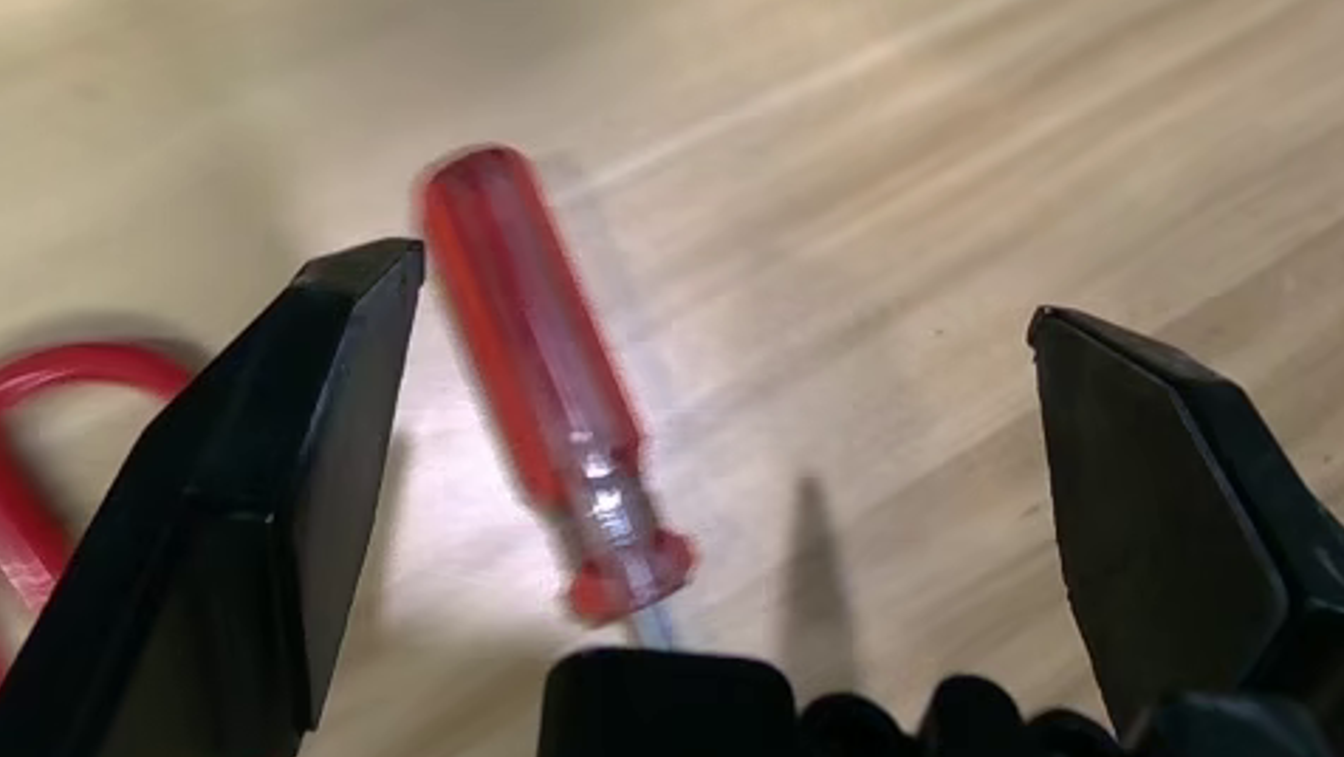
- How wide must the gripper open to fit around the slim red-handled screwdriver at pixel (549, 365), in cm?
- 2.4 cm.
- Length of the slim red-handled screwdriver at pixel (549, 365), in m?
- 0.086 m.
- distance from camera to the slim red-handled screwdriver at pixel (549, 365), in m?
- 0.190 m.
